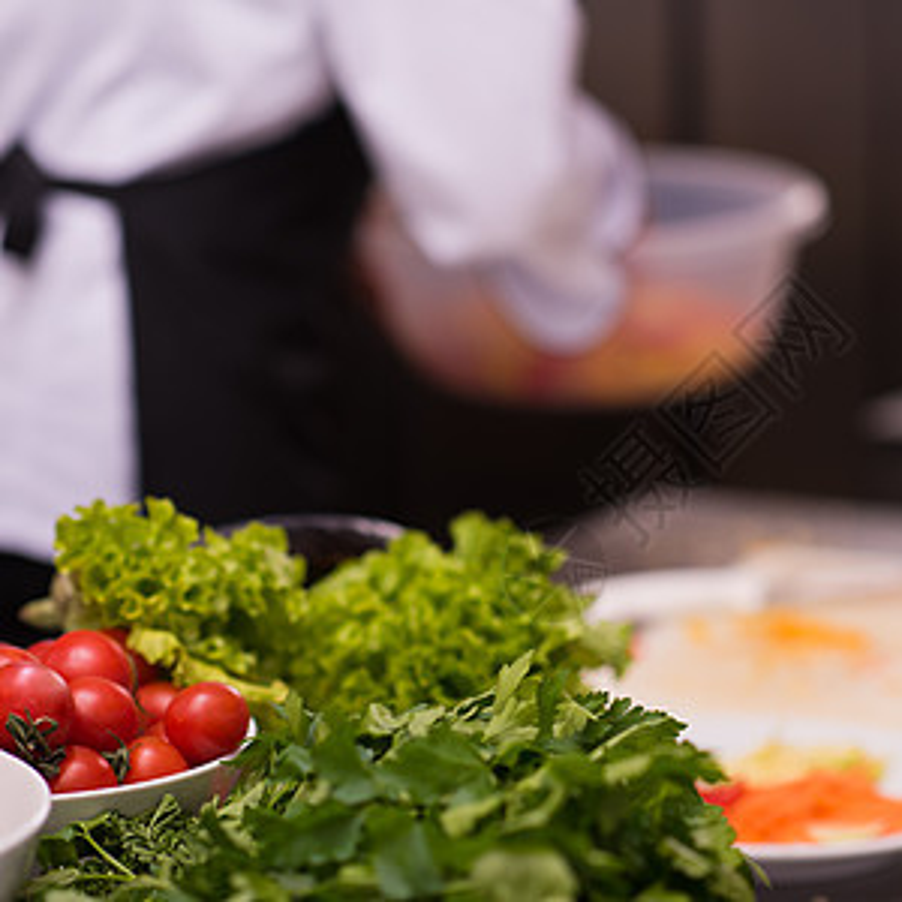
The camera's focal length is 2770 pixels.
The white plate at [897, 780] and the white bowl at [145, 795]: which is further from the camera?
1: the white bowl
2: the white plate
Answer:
2: the white plate
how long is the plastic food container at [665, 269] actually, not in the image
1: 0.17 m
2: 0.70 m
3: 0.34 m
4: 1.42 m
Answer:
3: 0.34 m
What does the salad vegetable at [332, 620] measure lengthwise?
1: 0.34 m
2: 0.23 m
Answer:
1: 0.34 m
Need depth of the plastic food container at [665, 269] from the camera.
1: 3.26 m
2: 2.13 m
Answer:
2: 2.13 m
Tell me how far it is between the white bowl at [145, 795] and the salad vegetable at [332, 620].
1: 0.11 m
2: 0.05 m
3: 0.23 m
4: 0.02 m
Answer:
3: 0.23 m
